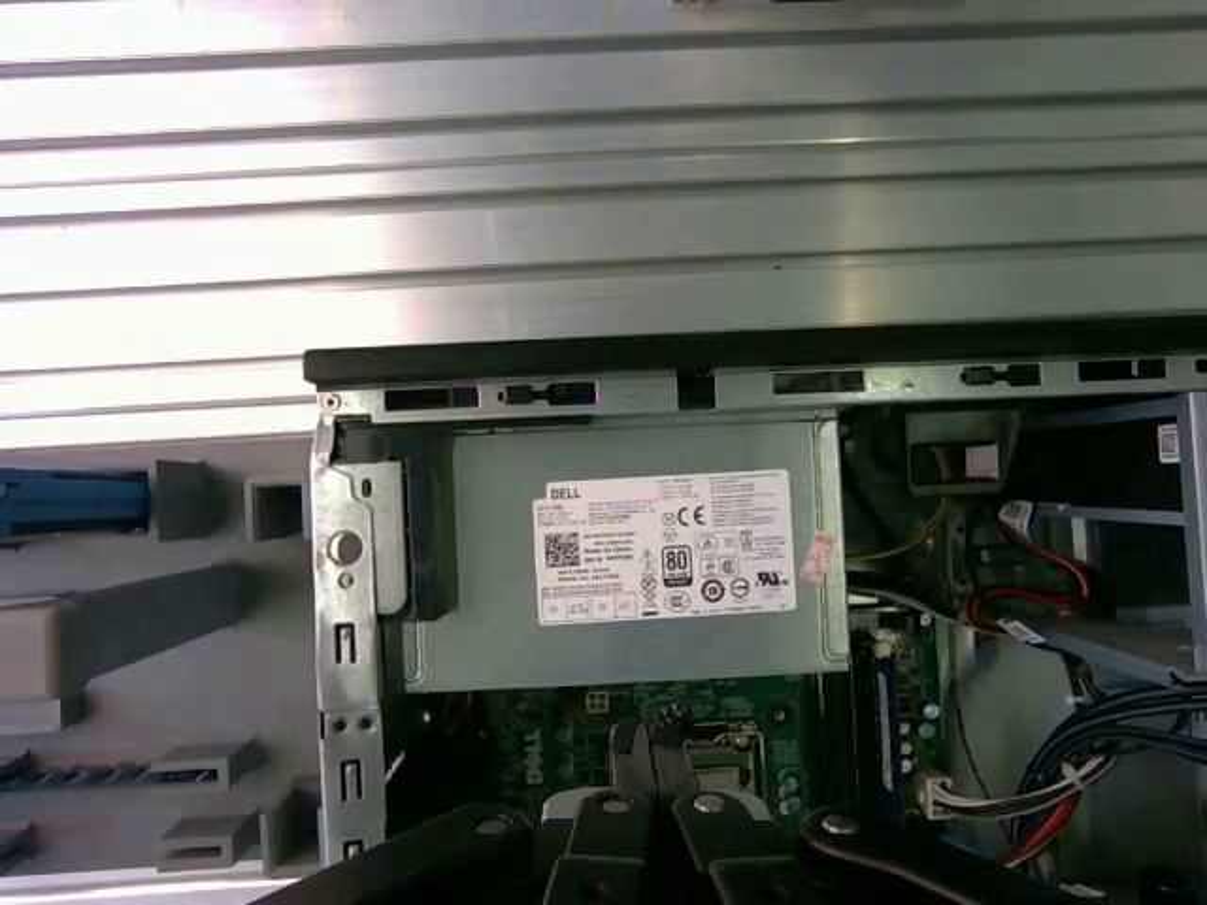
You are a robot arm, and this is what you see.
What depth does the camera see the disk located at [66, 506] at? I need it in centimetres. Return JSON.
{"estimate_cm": 28.2}
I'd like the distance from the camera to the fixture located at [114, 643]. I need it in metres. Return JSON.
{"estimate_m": 0.263}
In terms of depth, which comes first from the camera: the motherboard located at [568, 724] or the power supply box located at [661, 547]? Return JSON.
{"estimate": "power supply box"}
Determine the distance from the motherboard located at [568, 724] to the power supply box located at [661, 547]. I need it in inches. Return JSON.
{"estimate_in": 6.7}
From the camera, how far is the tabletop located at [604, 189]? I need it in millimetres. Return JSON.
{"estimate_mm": 385}
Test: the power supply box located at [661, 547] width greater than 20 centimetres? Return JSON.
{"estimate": false}
